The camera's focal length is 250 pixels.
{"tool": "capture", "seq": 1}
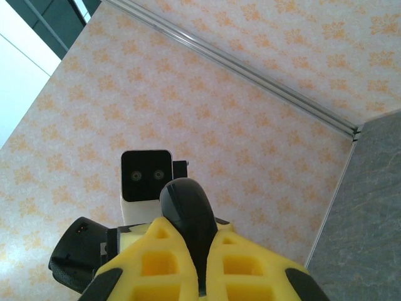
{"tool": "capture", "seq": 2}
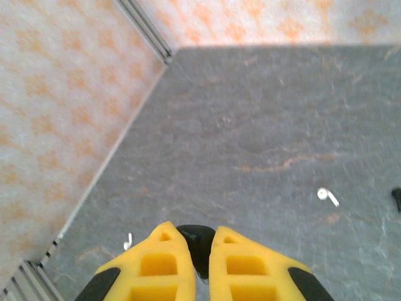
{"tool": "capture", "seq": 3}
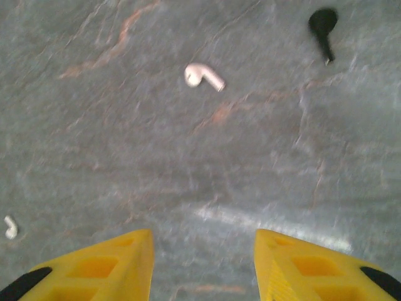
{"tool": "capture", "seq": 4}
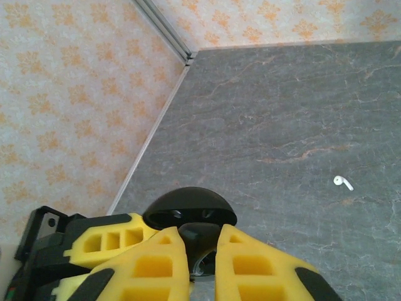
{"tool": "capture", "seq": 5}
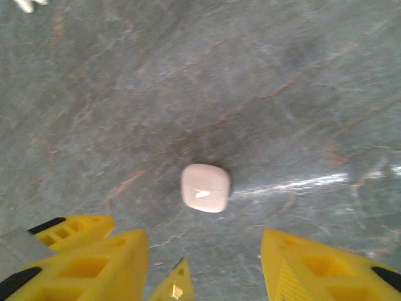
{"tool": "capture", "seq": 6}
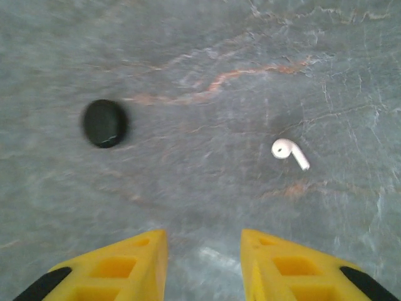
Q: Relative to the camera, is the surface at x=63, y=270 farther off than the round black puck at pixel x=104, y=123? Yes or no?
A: no
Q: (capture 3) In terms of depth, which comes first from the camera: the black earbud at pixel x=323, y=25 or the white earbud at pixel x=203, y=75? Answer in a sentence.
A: Looking at the black earbud at pixel x=323, y=25 and the white earbud at pixel x=203, y=75, the camera sits closer to the black earbud.
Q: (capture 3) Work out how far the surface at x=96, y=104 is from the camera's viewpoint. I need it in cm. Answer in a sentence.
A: The camera sees the surface at x=96, y=104 at a depth of 24.8 cm.
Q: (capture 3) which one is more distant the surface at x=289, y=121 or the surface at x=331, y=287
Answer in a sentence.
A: Measured from the camera, the farther of the surface at x=289, y=121 and the surface at x=331, y=287 is the surface at x=289, y=121.
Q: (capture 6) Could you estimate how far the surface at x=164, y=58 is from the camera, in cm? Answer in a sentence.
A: The camera depth at the surface at x=164, y=58 is 23.1 cm.
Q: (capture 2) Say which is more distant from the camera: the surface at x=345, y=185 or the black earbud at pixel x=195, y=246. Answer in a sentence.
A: Of the surface at x=345, y=185 and the black earbud at pixel x=195, y=246, the one with the larger depth is the surface at x=345, y=185.
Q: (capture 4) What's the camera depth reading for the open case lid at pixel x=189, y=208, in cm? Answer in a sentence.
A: In camera coordinates, the open case lid at pixel x=189, y=208 has a depth of 11.5 cm.
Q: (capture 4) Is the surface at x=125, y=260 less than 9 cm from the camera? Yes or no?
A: yes
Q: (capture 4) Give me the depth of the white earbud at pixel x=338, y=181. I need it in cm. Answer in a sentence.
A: In camera coordinates, the white earbud at pixel x=338, y=181 has a depth of 42.3 cm.
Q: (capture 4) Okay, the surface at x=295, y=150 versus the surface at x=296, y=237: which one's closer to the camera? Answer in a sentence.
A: Of the surface at x=295, y=150 and the surface at x=296, y=237, the camera is closer to the surface at x=296, y=237.
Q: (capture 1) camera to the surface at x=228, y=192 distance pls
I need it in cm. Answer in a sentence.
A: The distance between the camera and the surface at x=228, y=192 comes out to 76.7 cm.
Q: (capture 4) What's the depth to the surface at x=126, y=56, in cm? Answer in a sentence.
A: Seen from the camera, the surface at x=126, y=56 lies at a depth of 73.1 cm.
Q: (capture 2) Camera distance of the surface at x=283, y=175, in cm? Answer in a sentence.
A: The surface at x=283, y=175 appears at a camera distance of 42.2 cm.
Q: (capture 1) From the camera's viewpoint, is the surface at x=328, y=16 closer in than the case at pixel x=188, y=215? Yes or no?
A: no
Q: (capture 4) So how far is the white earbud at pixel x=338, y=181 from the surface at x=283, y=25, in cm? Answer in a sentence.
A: In the real scene, the white earbud at pixel x=338, y=181 and the surface at x=283, y=25 are separated by 39.3 cm, point to point.
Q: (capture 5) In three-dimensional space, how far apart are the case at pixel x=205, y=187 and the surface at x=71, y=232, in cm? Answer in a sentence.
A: Taking depth into account, the case at pixel x=205, y=187 and the surface at x=71, y=232 are 11.0 cm apart.
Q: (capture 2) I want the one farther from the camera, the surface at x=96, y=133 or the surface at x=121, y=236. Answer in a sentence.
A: Of the surface at x=96, y=133 and the surface at x=121, y=236, the camera is farther from the surface at x=96, y=133.
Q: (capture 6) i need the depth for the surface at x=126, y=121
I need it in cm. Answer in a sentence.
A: The estimated depth of the surface at x=126, y=121 from the camera is 24.6 cm.
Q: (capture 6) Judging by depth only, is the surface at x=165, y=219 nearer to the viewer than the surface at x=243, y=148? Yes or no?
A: no
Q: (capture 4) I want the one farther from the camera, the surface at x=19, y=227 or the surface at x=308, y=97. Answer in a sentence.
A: Ranking the surface at x=19, y=227 and the surface at x=308, y=97 by depth, the farther comes out as the surface at x=19, y=227.
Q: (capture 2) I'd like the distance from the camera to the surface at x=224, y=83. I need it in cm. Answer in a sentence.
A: Looking through the camera, the surface at x=224, y=83 is about 59.9 cm away.
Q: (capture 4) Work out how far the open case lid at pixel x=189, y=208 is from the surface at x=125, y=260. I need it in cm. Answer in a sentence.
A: From the open case lid at pixel x=189, y=208 to the surface at x=125, y=260 it is 5.0 cm.
